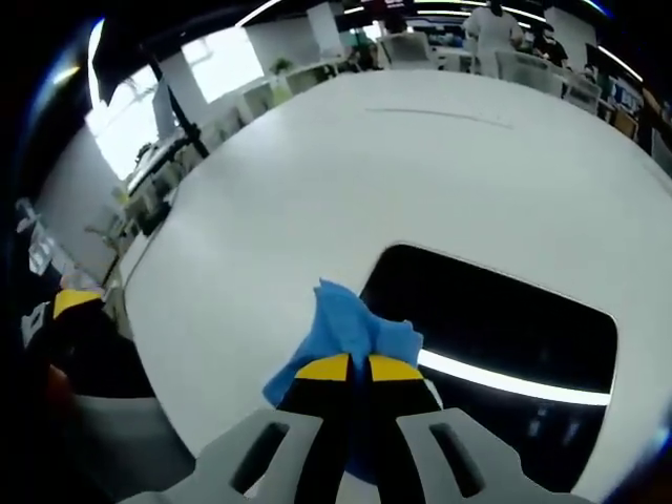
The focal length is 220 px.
Measured from the camera, the blue cleaning cloth at x=352, y=328 is 115 millimeters away.
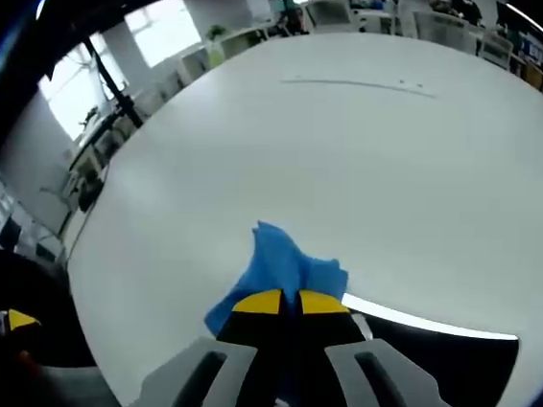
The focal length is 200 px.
Measured from the camera, pixel x=251, y=168 is 223 millimeters away.
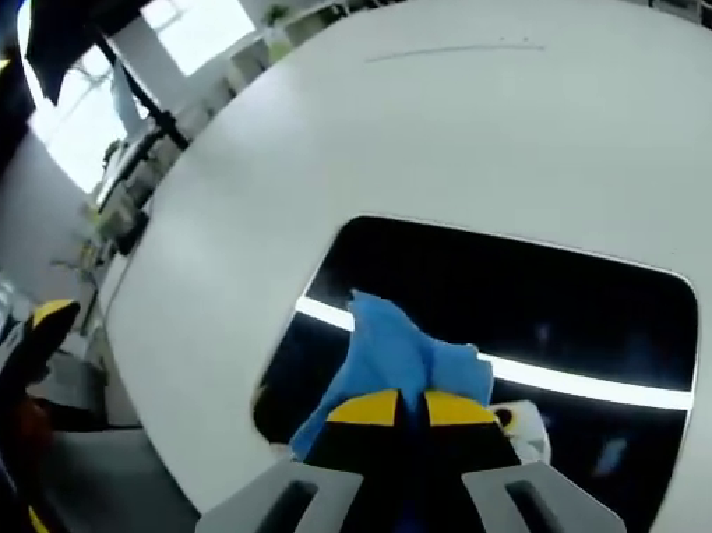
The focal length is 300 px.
Measured from the camera, the bright ceiling light strip at x=563, y=377 is 100 millimeters away.
